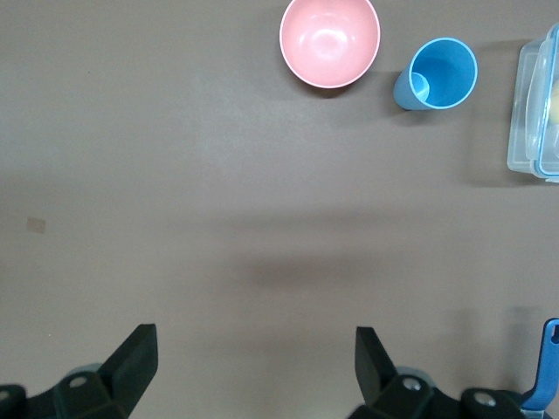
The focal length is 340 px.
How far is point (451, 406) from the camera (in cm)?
10.1
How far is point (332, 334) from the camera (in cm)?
57.2
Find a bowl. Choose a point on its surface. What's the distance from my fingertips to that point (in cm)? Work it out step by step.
Where the fingertips would meet: pixel (259, 333), depth: about 16.4 cm
Bowl: pixel (328, 37), depth: about 48.9 cm
Ahead = object depth - fingertip depth = 48.9 - 16.4 = 32.5 cm
Right of the fingertips: about 7.9 cm
Down from the fingertips: about -31.3 cm
Distance = sqrt(ahead^2 + right^2 + down^2) = sqrt(32.5^2 + 7.9^2 + (-31.3)^2) = 45.8 cm
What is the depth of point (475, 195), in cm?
53.4
